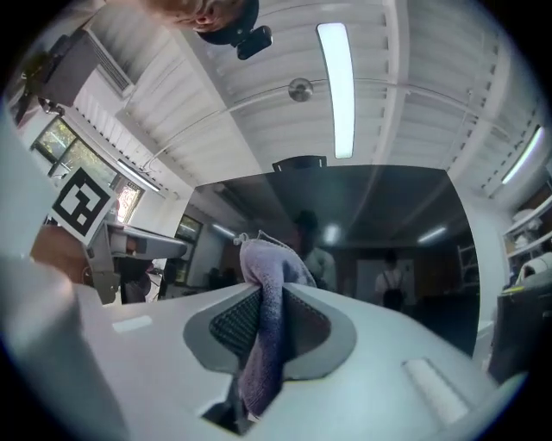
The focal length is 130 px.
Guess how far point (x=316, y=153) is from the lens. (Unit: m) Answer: Roughly 2.51 m.
